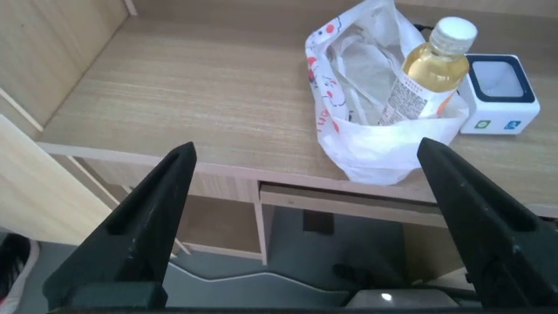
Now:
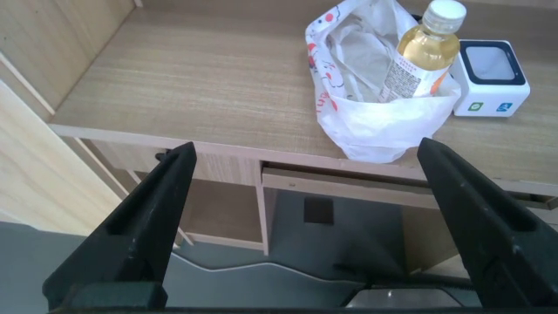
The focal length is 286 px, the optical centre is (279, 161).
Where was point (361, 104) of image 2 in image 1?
[364, 127]
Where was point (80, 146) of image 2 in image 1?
[72, 163]
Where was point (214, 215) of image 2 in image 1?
[212, 225]
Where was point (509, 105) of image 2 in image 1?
[518, 122]
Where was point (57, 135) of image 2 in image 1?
[47, 152]
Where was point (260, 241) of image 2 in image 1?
[258, 251]
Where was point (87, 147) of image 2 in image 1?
[80, 164]
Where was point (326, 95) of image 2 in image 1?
[327, 114]
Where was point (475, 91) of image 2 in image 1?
[483, 108]
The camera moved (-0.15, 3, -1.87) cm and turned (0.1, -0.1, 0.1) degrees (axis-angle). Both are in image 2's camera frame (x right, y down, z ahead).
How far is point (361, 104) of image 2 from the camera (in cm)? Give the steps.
In image 1: (364, 127)
Lens distortion: small
Corrected for the turn = (364, 127) rotated by (-0.1, 0.1, -0.1) degrees = (364, 127)
Shift in y = 127 − 104 = 23 px
Pixels from centre = 127 − 161 = -34 px
Depth = (focal length × move down − pixels from centre × move ahead) / shift = (286 × 3 − (-34) × (-1.87)) / 23 = (858 − 63.58) / 23 = 794.42 / 23 = 34.5 cm
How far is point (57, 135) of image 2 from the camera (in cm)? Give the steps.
In image 1: (47, 152)
Lens distortion: small
Corrected for the turn = (47, 152) rotated by (-0.1, 0.1, -0.1) degrees = (48, 153)
Shift in y = 153 − 135 = 18 px
Pixels from centre = 153 − 161 = -8 px
Depth = (focal length × move down − pixels from centre × move ahead) / shift = (286 × 3 − (-8) × (-1.87)) / 18 = (858 − 14.96) / 18 = 843.04 / 18 = 46.8 cm
